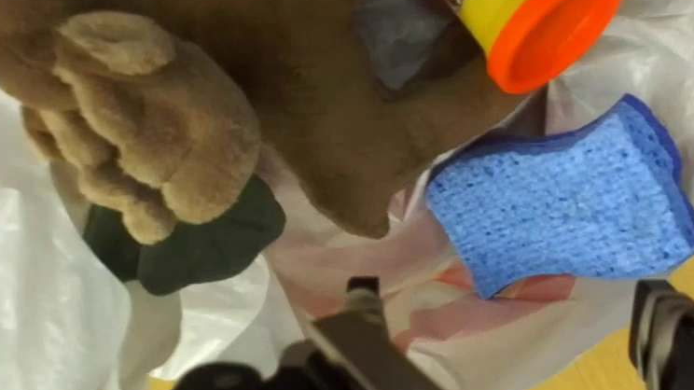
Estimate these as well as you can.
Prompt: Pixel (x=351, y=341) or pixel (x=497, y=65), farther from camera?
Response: That's pixel (x=497, y=65).

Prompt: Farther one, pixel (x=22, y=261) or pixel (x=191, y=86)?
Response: Pixel (x=22, y=261).

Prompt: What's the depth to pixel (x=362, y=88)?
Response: The depth is 23.8 cm.

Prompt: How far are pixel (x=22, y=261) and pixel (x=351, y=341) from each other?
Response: They're about 16.9 cm apart.

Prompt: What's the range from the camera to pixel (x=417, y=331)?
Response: Maybe 30.2 cm.

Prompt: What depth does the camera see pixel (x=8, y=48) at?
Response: I'd estimate 18.7 cm.

